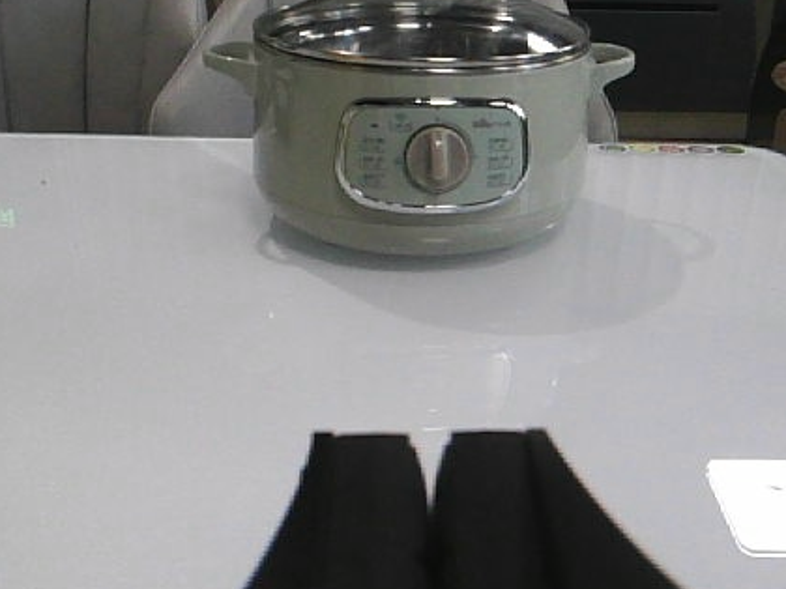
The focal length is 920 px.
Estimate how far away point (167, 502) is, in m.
0.399
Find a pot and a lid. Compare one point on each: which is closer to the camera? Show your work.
Pot: pixel (420, 100), depth ≈ 55.9 cm
Lid: pixel (511, 34), depth ≈ 61.9 cm
Comparison: 55.9 < 61.9
Answer: pot
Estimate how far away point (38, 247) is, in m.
0.639
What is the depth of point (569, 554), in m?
0.092
